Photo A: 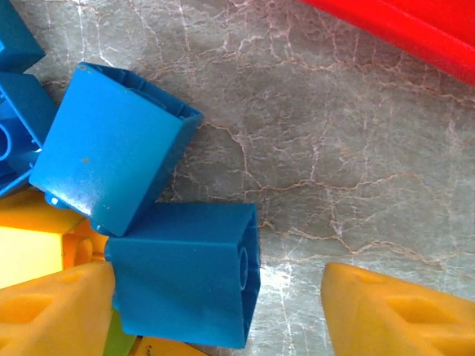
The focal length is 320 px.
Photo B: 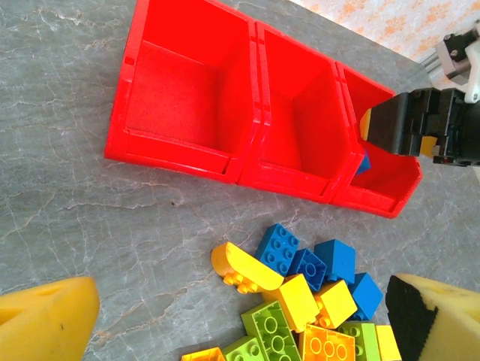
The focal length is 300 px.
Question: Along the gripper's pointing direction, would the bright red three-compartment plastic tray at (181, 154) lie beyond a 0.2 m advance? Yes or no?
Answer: no

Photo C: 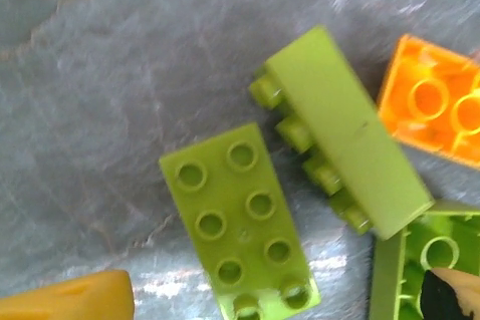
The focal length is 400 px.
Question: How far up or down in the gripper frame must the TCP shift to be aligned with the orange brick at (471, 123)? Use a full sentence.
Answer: In the gripper frame, the vertical correction needed to align with the orange brick at (471, 123) is 0.022 m up.

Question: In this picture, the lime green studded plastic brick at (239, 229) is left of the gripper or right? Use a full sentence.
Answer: The lateral correction needed for the lime green studded plastic brick at (239, 229) is to the left.

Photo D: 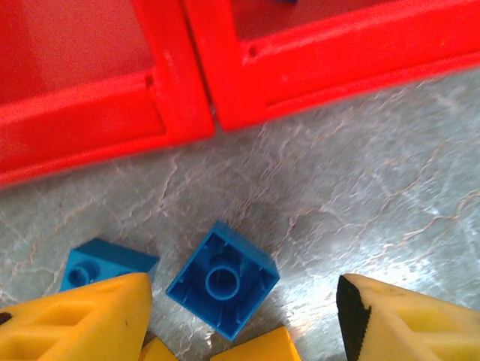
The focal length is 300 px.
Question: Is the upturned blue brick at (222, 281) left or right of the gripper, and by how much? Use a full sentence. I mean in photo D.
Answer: I need to move sideways to line up with the upturned blue brick at (222, 281), and the move is 0.007 m left.

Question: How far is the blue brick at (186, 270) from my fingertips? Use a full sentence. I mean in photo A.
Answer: The gap from the gripper tips to the blue brick at (186, 270) is around 0.011 m.

